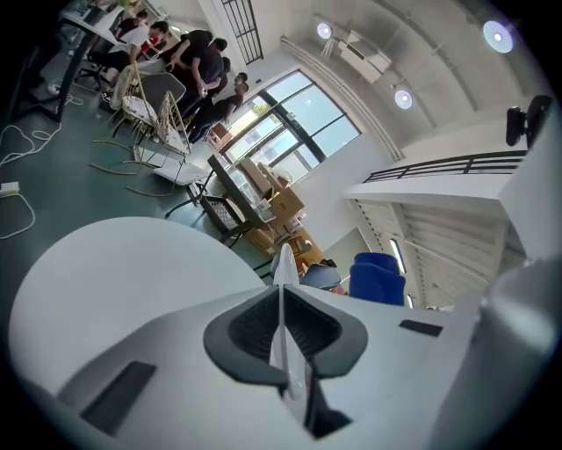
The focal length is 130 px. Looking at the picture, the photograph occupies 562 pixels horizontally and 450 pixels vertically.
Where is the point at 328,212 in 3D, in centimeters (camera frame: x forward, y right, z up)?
(406.7, 157.0, 33.0)

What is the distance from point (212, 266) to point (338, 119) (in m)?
5.529

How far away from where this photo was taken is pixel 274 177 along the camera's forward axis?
9.716 ft

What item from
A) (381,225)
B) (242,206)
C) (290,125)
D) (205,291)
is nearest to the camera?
(205,291)

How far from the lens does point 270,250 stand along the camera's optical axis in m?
2.217

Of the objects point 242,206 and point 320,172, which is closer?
point 242,206

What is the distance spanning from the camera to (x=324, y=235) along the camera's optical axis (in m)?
4.220

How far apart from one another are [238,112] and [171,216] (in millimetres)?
4781

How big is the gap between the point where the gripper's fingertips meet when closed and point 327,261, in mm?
3732

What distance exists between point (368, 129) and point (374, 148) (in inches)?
26.46

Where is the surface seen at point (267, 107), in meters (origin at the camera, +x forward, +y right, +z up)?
(3.760, -0.422, 4.008)

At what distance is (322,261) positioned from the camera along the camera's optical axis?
11.636 feet

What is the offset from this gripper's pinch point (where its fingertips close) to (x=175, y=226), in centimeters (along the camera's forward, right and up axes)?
(12.2, -22.2, 4.6)

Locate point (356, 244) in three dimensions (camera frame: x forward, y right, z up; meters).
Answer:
(4.282, 2.706, -0.786)

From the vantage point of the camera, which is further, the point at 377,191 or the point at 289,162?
the point at 289,162

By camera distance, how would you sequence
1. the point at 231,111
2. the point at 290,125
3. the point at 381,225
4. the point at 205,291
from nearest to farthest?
the point at 205,291, the point at 231,111, the point at 381,225, the point at 290,125

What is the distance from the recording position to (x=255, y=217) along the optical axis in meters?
0.825

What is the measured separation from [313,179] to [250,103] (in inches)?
142.10

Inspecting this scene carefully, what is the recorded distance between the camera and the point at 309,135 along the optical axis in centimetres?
390.9

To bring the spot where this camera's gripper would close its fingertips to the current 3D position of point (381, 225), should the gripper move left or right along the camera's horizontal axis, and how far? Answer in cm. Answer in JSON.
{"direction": "right", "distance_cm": 292.0}

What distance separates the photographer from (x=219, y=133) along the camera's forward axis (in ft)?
11.848

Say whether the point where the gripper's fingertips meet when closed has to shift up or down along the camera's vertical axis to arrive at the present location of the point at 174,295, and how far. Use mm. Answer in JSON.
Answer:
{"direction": "down", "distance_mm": 55}

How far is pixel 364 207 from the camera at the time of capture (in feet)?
11.940

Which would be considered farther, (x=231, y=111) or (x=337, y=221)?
(x=337, y=221)

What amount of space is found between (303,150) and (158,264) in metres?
4.712

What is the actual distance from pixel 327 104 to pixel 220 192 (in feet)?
15.756

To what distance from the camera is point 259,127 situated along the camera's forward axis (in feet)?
13.008
